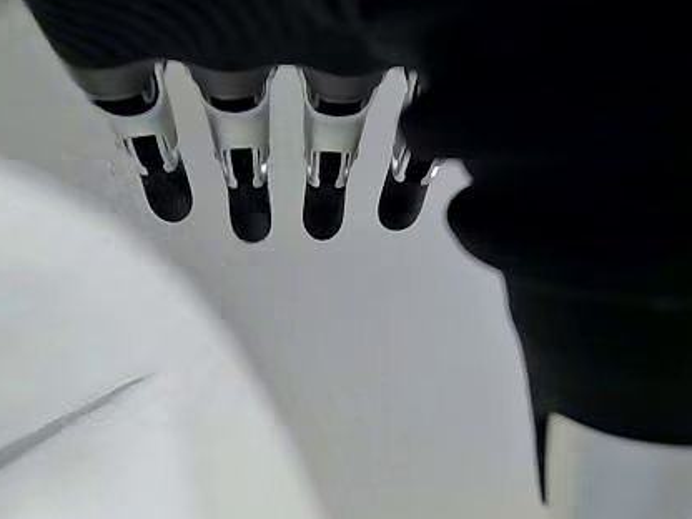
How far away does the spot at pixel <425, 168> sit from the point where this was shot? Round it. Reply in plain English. The z-distance from the camera to the spot at pixel <425, 168> is 19 centimeters.
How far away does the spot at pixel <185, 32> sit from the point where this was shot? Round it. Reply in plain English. The z-distance from the camera to the spot at pixel <185, 32> is 8 centimeters.
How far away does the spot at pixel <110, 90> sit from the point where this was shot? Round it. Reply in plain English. The z-distance from the camera to the spot at pixel <110, 90> is 11 centimeters.
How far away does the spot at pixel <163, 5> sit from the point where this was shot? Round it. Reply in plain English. The z-distance from the camera to the spot at pixel <163, 5> is 7 centimeters.
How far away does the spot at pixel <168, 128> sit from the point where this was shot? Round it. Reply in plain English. The z-distance from the camera to the spot at pixel <168, 128> is 15 centimeters.
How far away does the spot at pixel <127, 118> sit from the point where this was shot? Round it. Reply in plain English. The z-distance from the camera to the spot at pixel <127, 118> is 13 centimeters.
